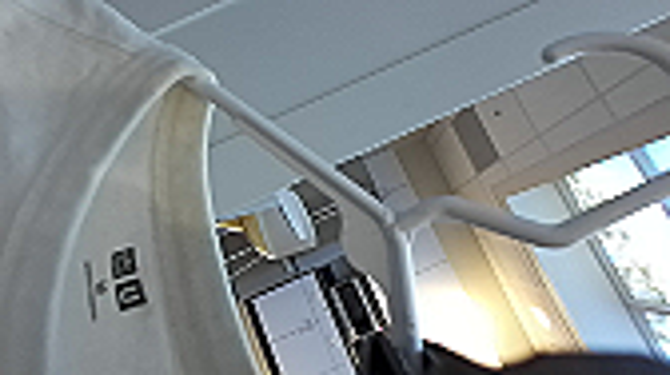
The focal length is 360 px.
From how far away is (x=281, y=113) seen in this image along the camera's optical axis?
1.783ft

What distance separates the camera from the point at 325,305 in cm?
334.0

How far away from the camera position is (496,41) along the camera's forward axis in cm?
52.3

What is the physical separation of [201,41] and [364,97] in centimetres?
25.1

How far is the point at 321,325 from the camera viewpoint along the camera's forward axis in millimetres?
3295

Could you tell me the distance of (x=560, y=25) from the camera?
1.679 feet

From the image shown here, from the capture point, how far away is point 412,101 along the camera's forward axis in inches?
20.90

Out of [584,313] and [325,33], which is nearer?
[325,33]

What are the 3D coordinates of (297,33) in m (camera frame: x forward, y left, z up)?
(0.521, 0.049, 0.239)

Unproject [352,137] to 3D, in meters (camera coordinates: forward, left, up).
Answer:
(0.533, -0.034, 0.090)

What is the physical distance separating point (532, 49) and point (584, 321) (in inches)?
110.63

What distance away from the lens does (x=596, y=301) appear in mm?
2607

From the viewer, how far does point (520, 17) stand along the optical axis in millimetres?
516

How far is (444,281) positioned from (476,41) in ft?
10.608

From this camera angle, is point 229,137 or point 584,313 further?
point 584,313

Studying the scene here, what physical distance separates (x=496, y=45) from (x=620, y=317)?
298.4cm
